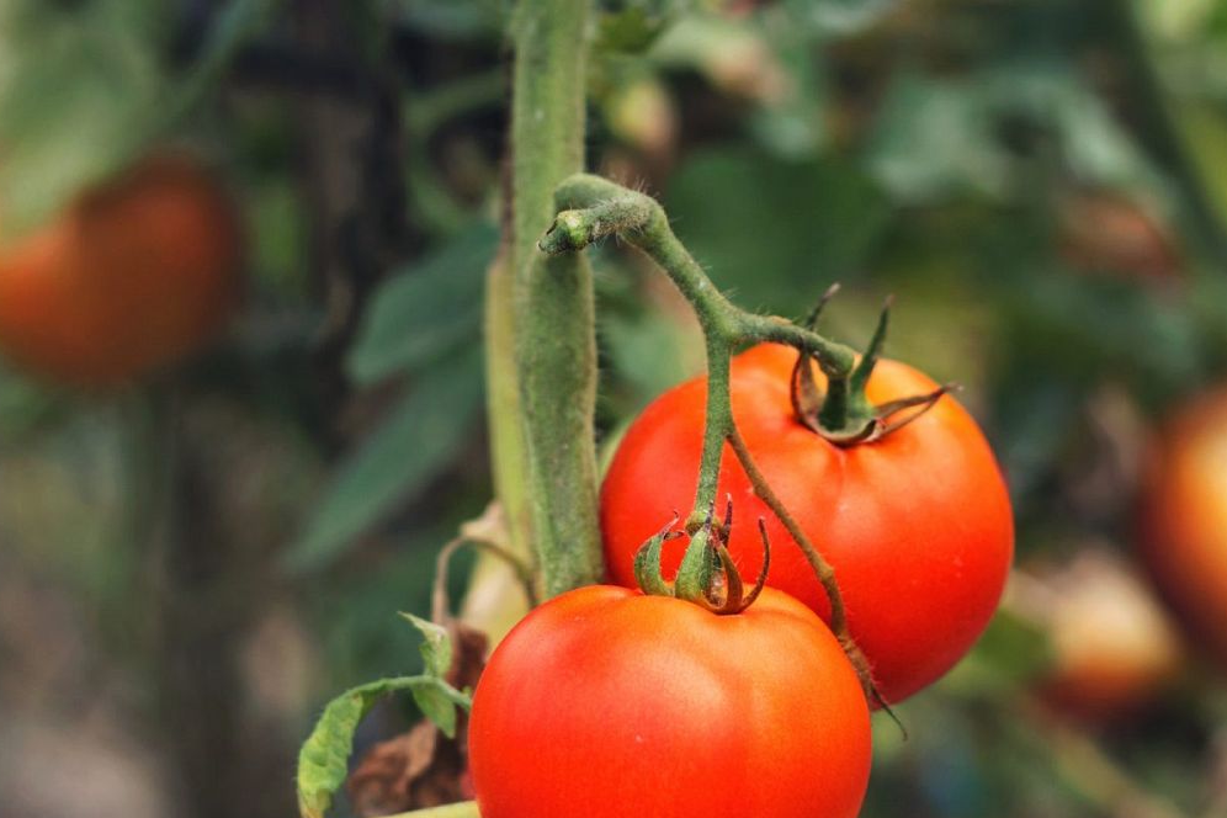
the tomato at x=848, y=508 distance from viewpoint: 36 centimetres
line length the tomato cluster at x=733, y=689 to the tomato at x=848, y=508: 4 centimetres
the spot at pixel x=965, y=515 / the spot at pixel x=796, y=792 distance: 6 centimetres
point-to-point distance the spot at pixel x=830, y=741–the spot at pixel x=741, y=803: 2 centimetres
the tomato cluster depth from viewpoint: 34 centimetres
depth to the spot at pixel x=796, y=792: 34 centimetres
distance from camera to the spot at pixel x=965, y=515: 37 centimetres
